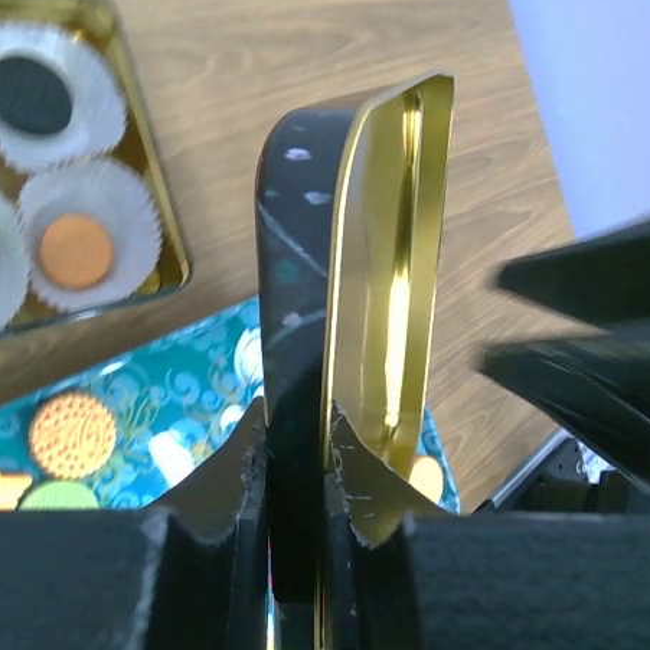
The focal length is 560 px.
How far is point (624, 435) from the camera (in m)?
0.205
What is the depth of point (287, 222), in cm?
9.7
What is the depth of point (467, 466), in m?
0.554
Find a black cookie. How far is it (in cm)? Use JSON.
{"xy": [28, 94], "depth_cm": 31.5}
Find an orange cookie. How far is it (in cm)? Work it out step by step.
Position in the image: (72, 433)
Endpoints: (41, 466), (102, 405)
Span in pixels = √((102 - 41)² + (466 - 405)²) = 86 px
Physical span ≈ 4.6 cm
Depth = focal length × physical span / span in pixels = 560 × 4.6 / 86 = 30.0 cm
